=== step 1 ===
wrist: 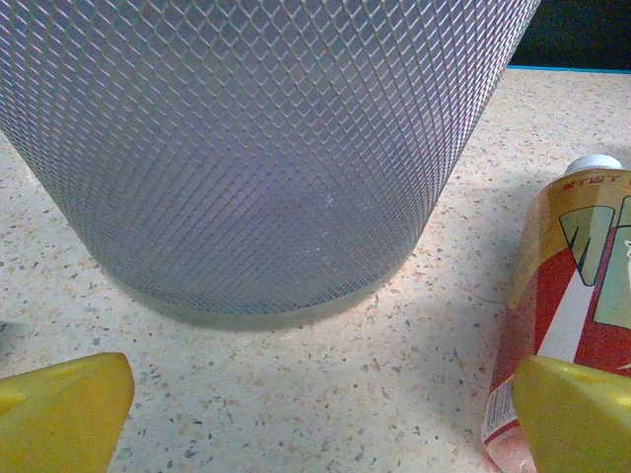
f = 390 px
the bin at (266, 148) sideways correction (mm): left 15
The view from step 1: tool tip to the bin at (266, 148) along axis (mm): 32
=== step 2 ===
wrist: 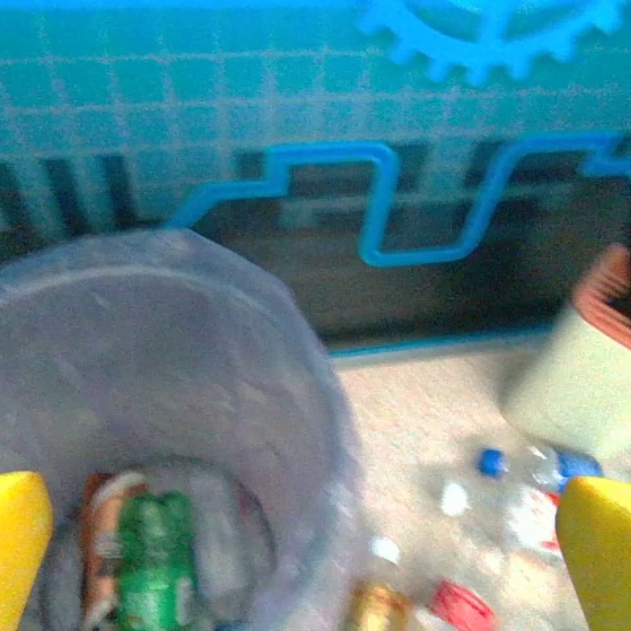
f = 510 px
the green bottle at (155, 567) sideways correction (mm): left 121
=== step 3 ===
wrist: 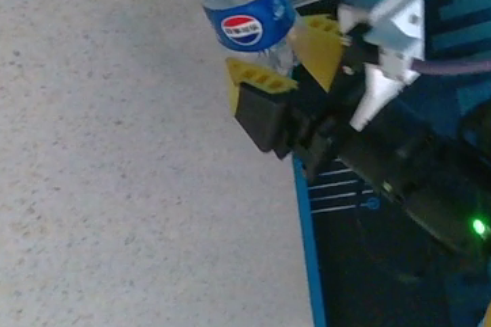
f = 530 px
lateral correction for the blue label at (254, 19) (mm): right 22
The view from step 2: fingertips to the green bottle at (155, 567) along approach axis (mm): 213
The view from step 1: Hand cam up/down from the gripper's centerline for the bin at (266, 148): up
